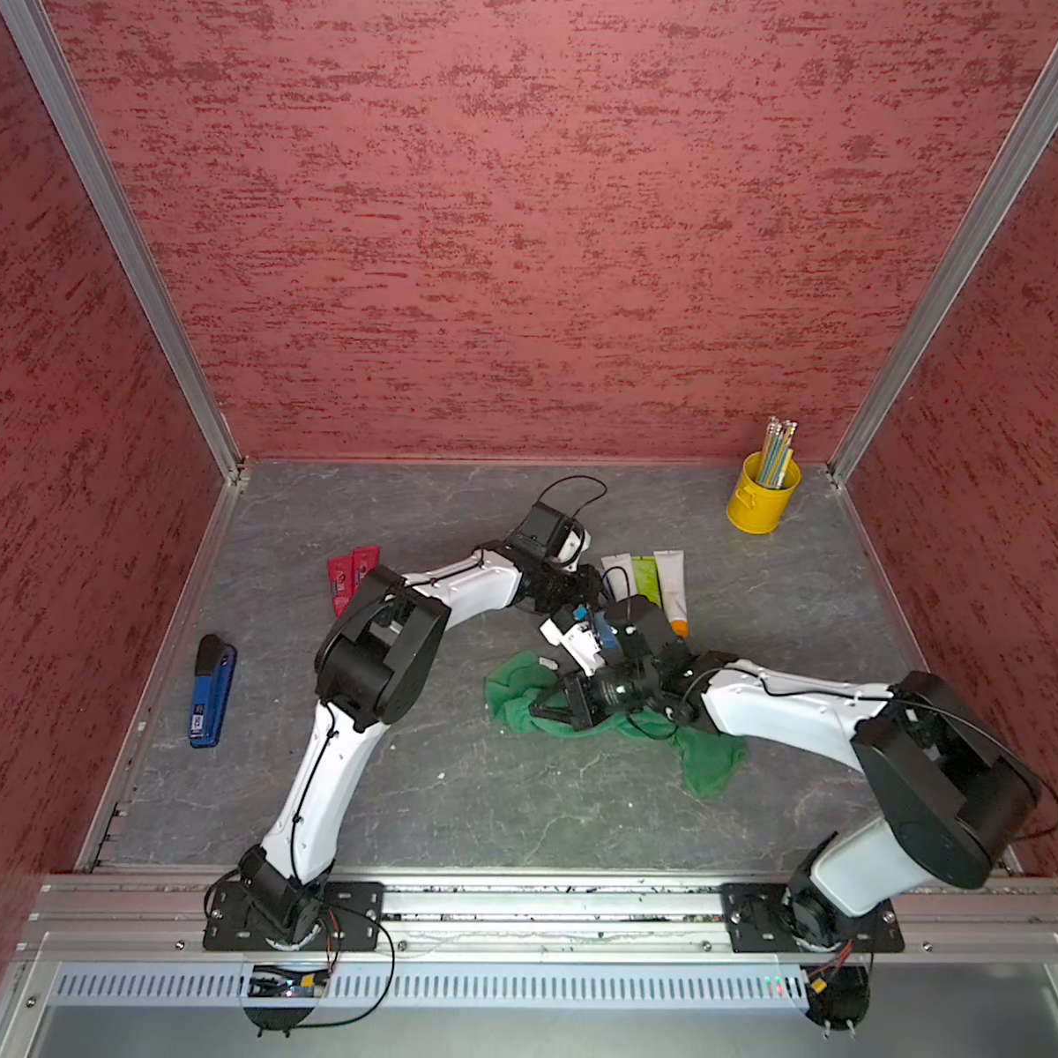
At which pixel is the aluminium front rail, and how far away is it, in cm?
(988, 917), 77.1 cm
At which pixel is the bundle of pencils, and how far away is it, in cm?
(781, 434), 105.4 cm
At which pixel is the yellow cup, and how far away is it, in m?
(755, 508), 1.081 m
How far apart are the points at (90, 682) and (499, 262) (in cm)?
81.7
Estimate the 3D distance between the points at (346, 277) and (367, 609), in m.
0.585
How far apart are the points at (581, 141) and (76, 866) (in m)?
1.144
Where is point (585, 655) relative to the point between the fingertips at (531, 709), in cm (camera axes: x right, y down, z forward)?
6.7, -7.9, -4.0
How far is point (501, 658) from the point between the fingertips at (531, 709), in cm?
14.8
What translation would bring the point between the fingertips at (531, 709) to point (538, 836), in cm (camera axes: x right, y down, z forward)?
0.8, 15.5, -2.5
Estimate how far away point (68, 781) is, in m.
0.821
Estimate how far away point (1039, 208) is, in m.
0.817
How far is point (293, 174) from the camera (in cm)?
85.3
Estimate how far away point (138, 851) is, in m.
0.802
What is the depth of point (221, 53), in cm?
75.1
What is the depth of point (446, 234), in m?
0.912
